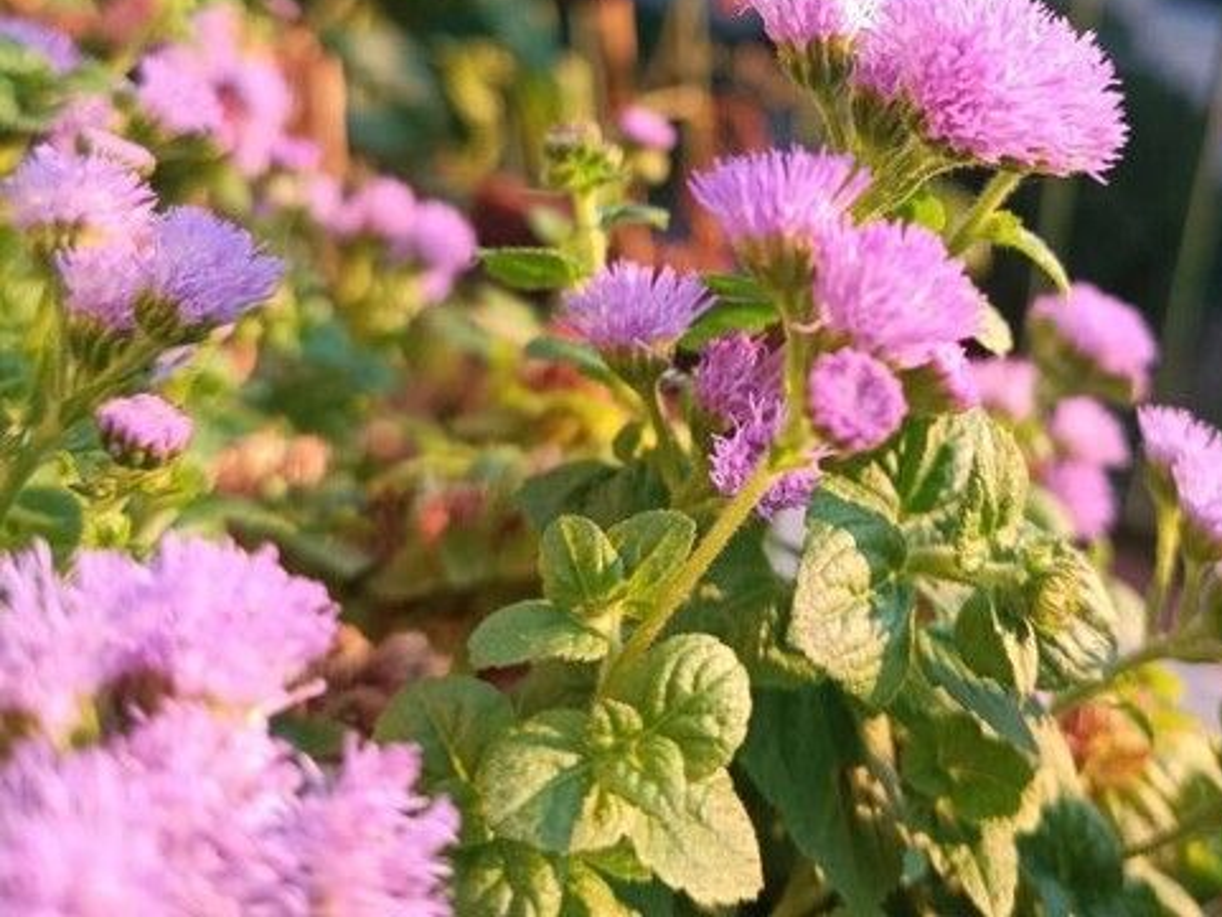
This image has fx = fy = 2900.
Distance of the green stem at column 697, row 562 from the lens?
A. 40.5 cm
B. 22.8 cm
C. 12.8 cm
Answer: B
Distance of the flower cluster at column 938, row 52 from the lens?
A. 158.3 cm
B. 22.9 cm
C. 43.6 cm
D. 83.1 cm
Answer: B
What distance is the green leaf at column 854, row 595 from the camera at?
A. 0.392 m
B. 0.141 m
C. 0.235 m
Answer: C
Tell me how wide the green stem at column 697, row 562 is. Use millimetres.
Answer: 2 mm
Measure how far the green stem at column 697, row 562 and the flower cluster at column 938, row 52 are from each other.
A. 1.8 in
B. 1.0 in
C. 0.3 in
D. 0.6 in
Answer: A
